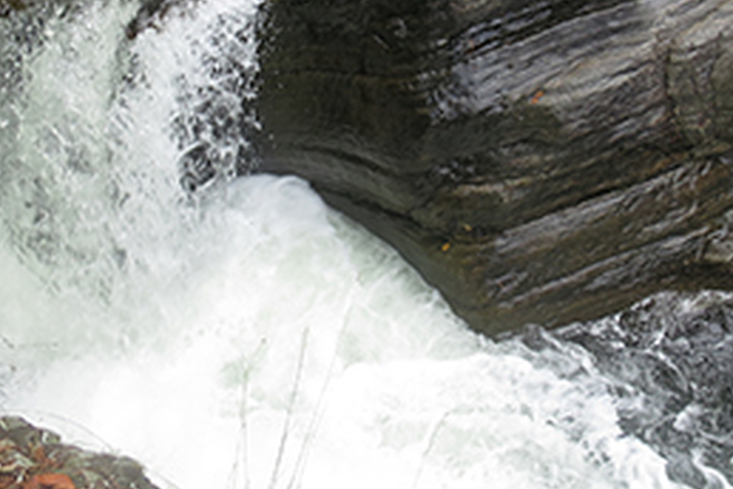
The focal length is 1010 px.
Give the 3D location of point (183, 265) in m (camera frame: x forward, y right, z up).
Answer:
(5.15, -0.91, -0.09)

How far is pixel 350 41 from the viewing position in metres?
4.57

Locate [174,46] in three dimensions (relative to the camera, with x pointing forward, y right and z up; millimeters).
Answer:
(4939, -942, 977)

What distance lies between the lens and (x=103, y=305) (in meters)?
5.11

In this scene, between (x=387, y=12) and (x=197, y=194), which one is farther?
(x=197, y=194)

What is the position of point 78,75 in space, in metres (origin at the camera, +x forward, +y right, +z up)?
(5.04, -1.43, 0.85)

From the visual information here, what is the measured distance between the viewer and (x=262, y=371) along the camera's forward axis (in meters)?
4.82

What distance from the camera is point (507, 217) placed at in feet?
15.0

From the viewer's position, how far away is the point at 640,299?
4.87 m

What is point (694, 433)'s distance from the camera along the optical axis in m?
4.41

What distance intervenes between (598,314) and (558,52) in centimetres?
133

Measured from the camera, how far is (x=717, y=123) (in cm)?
433

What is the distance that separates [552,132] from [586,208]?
1.53 ft

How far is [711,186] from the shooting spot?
460cm

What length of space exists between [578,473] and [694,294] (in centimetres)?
112

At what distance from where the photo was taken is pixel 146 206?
5.10m

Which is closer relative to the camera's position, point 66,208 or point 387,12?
point 387,12

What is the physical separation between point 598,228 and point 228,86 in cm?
194

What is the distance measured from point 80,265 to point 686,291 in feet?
9.74

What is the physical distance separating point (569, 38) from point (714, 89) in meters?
0.66
